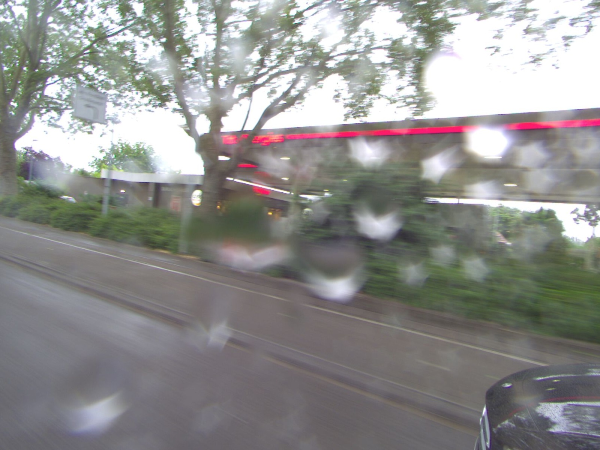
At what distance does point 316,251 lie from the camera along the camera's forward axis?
9.38 metres

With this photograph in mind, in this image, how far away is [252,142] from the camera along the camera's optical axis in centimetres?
1723

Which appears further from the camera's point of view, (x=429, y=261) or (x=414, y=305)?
(x=429, y=261)

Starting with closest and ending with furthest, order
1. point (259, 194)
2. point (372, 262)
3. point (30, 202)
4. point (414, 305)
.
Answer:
point (414, 305)
point (372, 262)
point (30, 202)
point (259, 194)

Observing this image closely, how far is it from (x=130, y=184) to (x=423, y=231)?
34.9 m

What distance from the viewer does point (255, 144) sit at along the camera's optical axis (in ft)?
61.8

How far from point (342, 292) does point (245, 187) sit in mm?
26500

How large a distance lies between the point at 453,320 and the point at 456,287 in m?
0.80

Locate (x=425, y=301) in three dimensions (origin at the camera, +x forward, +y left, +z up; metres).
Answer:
(7.39, -2.56, -1.50)

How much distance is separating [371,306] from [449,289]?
164 cm

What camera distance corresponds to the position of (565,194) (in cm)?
2191

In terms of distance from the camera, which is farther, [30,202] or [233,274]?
[30,202]

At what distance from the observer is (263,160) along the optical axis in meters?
23.0

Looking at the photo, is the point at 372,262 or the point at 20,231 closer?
the point at 372,262

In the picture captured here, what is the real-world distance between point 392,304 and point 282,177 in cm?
2303

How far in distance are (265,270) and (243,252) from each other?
779 millimetres

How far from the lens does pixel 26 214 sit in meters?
18.6

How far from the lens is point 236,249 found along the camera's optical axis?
10.5 metres

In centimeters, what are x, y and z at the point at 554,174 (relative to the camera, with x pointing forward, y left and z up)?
(1674, -1197, 229)

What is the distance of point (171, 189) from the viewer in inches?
1339

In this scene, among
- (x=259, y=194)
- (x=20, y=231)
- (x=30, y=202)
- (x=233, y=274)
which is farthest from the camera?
(x=259, y=194)

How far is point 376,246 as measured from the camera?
906 cm

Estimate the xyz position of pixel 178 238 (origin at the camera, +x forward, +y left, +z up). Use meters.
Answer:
(12.40, 3.97, -0.43)
